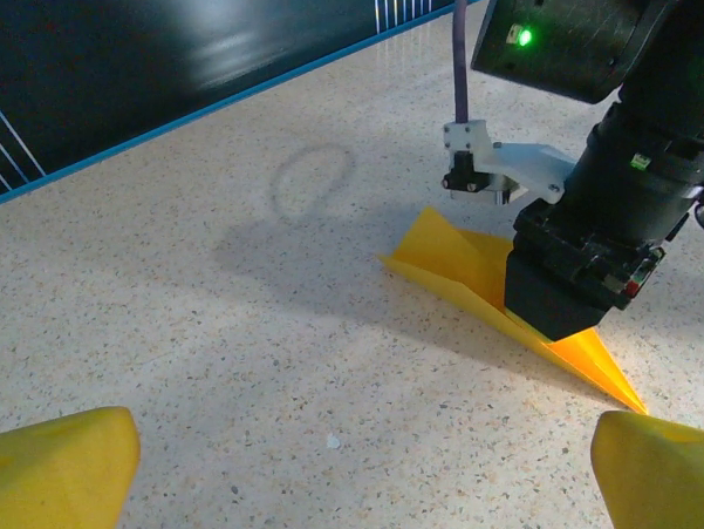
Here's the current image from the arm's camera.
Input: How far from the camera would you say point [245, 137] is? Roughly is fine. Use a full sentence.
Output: The z-distance from the camera to point [245, 137] is 52 centimeters.
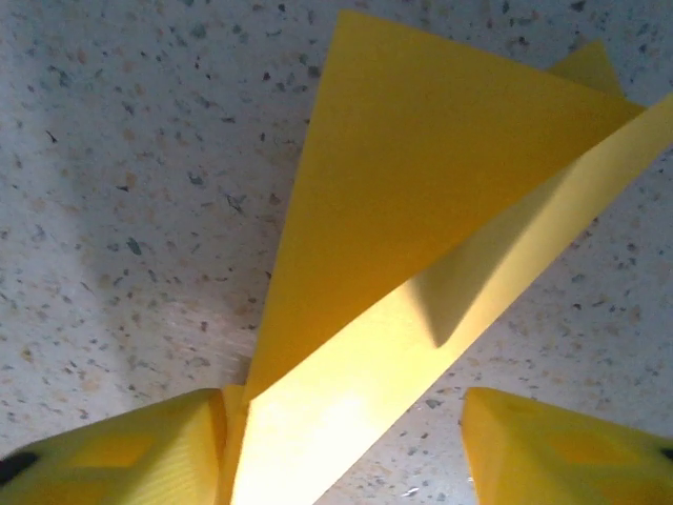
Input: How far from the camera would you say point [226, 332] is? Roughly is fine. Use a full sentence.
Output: The z-distance from the camera to point [226, 332] is 12 centimeters.
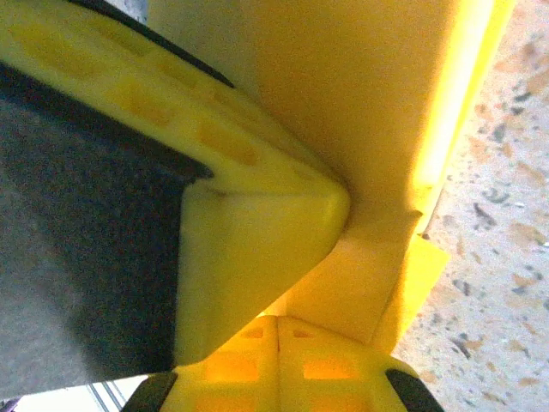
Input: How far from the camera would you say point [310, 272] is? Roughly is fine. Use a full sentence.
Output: The z-distance from the camera to point [310, 272] is 8 centimeters.
